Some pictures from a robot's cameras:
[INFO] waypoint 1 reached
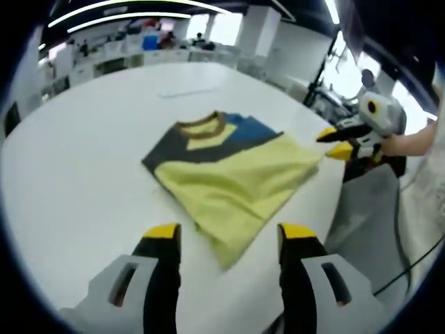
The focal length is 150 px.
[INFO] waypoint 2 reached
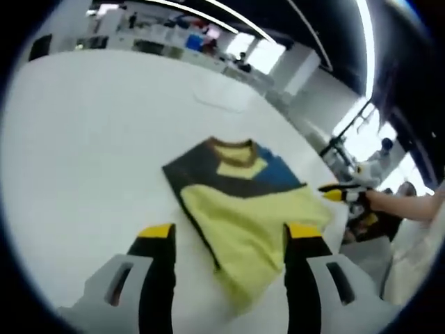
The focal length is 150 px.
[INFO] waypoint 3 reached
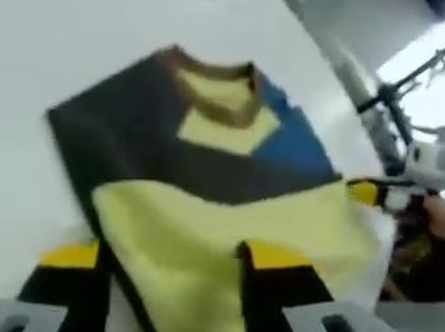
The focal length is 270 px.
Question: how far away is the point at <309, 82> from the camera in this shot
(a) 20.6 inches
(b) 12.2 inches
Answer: (a)

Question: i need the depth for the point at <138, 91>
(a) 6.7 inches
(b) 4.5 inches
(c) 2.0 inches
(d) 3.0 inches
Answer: (a)

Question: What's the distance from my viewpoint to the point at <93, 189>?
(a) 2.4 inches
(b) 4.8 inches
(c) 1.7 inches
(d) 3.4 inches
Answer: (b)

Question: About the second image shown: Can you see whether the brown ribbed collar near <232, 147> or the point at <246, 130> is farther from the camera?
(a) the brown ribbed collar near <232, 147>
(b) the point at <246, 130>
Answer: (b)

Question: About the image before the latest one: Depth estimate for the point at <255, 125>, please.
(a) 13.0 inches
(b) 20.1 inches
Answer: (b)

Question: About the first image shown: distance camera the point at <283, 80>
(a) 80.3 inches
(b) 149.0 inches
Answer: (b)

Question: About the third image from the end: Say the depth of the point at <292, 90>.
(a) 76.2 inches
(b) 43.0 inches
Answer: (a)

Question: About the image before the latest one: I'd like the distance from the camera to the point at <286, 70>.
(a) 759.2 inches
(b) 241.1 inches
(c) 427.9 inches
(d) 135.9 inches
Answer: (d)

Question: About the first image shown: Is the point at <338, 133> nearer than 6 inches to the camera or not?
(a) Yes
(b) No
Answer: (b)

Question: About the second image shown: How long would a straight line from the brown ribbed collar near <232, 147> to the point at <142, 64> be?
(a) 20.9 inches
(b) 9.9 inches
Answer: (a)

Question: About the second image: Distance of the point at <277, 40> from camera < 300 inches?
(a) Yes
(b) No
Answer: (a)

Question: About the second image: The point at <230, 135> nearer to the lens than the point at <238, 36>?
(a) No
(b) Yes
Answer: (b)

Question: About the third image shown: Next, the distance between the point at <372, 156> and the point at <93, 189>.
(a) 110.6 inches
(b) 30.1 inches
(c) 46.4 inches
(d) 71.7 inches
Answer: (b)

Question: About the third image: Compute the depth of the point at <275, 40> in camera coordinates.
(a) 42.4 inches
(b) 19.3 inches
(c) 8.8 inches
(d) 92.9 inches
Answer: (b)

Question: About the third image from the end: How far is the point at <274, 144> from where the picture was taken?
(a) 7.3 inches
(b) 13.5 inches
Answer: (b)

